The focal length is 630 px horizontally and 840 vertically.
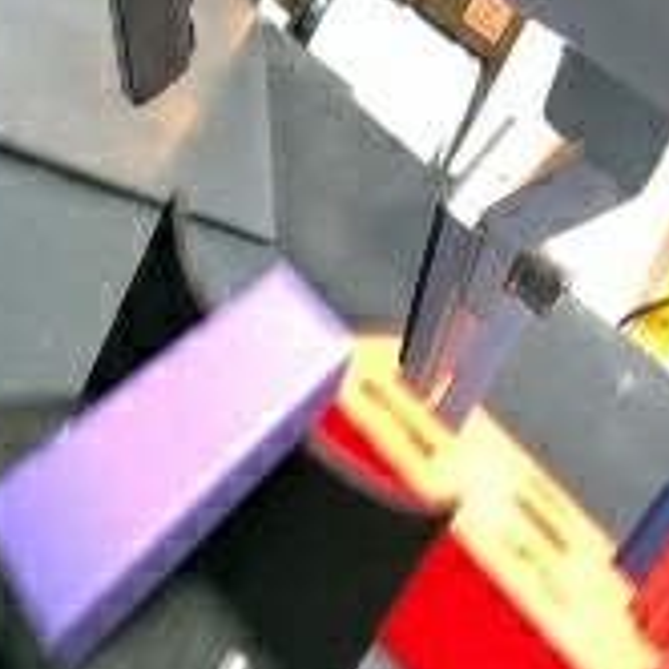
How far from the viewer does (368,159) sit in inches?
25.73

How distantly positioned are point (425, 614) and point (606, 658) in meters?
0.072

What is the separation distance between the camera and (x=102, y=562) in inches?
5.23

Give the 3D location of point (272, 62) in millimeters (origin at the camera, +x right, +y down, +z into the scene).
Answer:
(-70, -228, 694)

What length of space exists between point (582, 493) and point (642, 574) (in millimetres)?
174

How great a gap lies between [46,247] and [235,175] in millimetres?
311

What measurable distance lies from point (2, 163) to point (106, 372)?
0.595 feet

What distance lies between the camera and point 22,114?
353 mm

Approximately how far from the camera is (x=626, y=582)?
39.0cm

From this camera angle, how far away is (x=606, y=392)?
575 mm

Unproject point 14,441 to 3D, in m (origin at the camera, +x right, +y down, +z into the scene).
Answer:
(-0.097, 0.025, 0.180)

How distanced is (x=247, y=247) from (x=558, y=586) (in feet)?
1.253

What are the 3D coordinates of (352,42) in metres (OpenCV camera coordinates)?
(0.077, -0.980, 2.814)

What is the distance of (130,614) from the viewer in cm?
16.7

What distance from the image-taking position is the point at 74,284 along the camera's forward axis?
296 mm

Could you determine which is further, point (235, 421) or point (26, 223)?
point (26, 223)

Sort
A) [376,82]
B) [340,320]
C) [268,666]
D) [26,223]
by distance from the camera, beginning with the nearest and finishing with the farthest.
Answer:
[268,666] → [26,223] → [340,320] → [376,82]

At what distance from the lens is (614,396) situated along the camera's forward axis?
1.879 ft

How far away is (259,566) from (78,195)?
10.50 inches

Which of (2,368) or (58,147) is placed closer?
(2,368)

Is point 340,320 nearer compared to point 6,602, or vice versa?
point 6,602

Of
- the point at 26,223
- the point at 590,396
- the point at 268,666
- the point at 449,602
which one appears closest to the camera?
the point at 268,666

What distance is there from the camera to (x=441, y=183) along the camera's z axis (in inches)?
24.93
